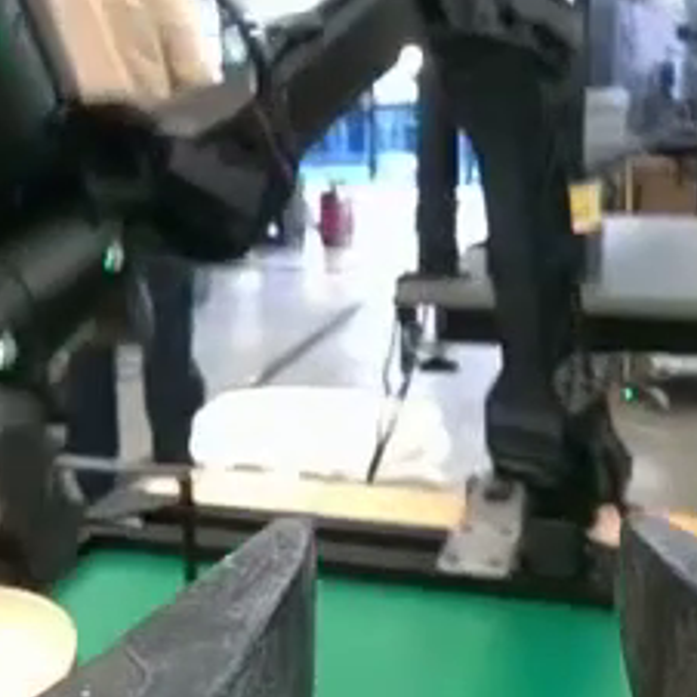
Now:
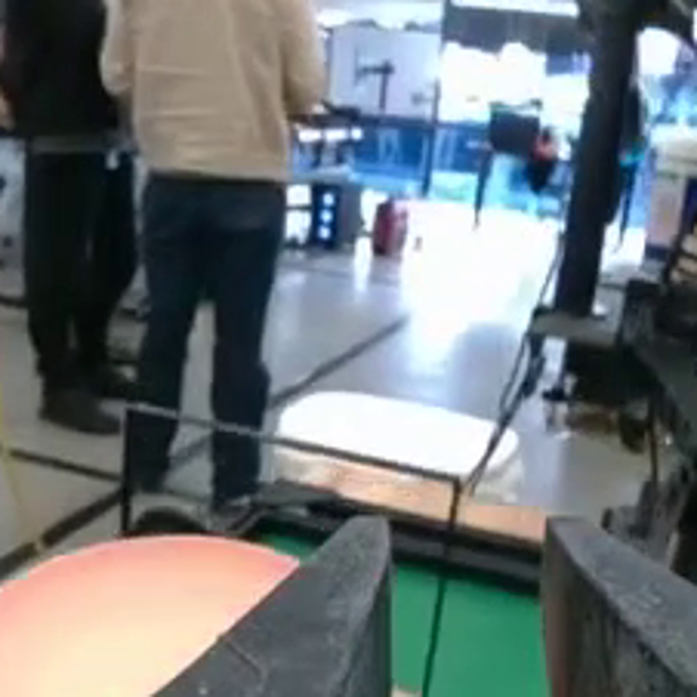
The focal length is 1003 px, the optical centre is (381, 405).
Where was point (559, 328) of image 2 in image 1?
[427, 294]
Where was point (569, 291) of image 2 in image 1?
[430, 255]
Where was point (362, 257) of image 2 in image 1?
[311, 249]
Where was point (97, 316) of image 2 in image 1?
hidden
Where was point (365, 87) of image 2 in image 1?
hidden
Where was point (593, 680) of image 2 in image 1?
on the gripper
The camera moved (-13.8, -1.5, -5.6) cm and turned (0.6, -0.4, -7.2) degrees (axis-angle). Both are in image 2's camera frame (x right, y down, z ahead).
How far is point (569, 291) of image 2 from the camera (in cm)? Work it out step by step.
Same point in image 1: (430, 255)
Lens distortion: small
Corrected for the turn = (430, 255) rotated by (-0.6, 0.4, 7.2) degrees = (455, 273)
Parallax in x = 455 − 569 = -114 px
Pixels from centre = 455 − 381 = 74 px
Depth = (focal length × move right − pixels from centre × move ahead) / parallax = (1003 × (-13.8) − 74 × (-5.6)) / (-114) = (-13841.4 − (-414.4)) / (-114) = -13427 / (-114) = 117.8 cm
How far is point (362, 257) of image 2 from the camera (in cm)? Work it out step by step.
Same point in image 1: (311, 249)
Lens distortion: small
Corrected for the turn = (311, 249) rotated by (-0.6, 0.4, 7.2) degrees = (338, 253)
Parallax in x = 338 − 362 = -24 px
Pixels from centre = 338 − 381 = -43 px
Depth = (focal length × move right − pixels from centre × move ahead) / parallax = (1003 × (-13.8) − (-43) × (-5.6)) / (-24) = (-13841.4 − 240.8) / (-24) = -14082.2 / (-24) = 586.8 cm
